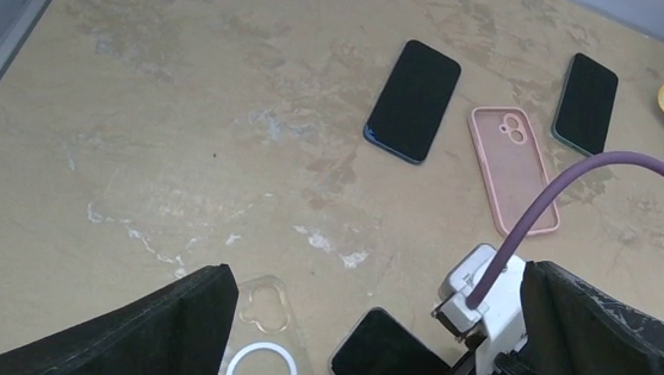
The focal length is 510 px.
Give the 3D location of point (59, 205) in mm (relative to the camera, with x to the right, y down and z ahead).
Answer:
(-211, 14, 434)

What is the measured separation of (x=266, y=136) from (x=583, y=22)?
483mm

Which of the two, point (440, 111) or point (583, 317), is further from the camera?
point (440, 111)

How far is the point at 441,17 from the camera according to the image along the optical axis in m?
0.611

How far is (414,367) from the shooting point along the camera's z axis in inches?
17.08

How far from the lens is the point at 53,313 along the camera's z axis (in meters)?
0.403

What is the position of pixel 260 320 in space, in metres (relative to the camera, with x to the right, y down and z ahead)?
(-0.057, 0.109, 0.430)

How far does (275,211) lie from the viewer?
1.540 feet

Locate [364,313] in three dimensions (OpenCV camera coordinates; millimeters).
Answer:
(29, 111, 449)

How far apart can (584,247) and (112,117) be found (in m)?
0.483

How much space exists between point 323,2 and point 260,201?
24.9 cm

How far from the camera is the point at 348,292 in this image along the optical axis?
0.455 meters

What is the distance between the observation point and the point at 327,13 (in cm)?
57.2

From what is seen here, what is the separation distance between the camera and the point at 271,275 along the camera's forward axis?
17.57 inches

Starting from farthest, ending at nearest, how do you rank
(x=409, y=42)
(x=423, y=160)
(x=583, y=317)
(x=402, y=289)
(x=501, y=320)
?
(x=409, y=42), (x=423, y=160), (x=402, y=289), (x=501, y=320), (x=583, y=317)

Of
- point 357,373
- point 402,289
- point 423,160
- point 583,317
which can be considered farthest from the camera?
point 423,160

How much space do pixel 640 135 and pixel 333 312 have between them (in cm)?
46.7

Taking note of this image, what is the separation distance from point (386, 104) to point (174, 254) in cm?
25.1

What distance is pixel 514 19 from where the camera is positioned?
0.641 meters

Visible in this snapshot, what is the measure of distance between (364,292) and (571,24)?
1.590 ft

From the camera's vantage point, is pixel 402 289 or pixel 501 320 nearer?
pixel 501 320

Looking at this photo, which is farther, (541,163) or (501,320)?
(541,163)

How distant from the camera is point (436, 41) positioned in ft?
1.952
